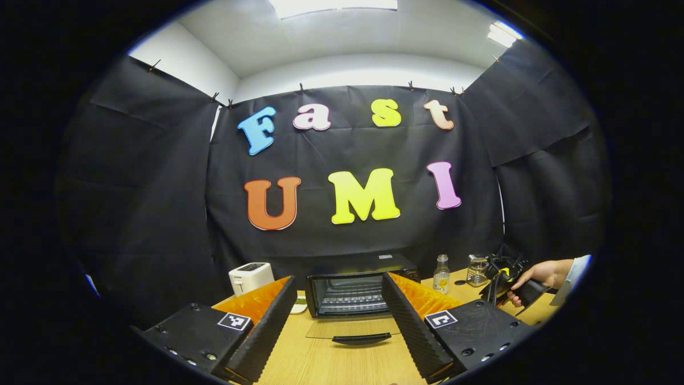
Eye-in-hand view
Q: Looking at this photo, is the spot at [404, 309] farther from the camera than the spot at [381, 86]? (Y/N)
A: N
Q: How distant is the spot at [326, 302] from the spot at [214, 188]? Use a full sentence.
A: The spot at [326, 302] lies at a distance from the spot at [214, 188] of about 82.4 centimetres.
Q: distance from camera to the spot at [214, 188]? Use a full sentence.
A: The camera is separated from the spot at [214, 188] by 79.3 centimetres.
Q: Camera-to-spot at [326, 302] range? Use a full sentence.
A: The camera depth at the spot at [326, 302] is 48.5 centimetres.
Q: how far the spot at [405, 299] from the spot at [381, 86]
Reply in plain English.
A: Straight-line distance, the spot at [405, 299] to the spot at [381, 86]: 128.5 centimetres.
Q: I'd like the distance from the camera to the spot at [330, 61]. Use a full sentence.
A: Seen from the camera, the spot at [330, 61] lies at a depth of 143.9 centimetres.
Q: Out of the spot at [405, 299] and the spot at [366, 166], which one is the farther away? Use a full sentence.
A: Between the spot at [405, 299] and the spot at [366, 166], the one lying at greater depth is the spot at [366, 166].
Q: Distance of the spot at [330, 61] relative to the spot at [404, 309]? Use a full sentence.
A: The 3D distance between the spot at [404, 309] and the spot at [330, 61] comes to 213.5 centimetres.
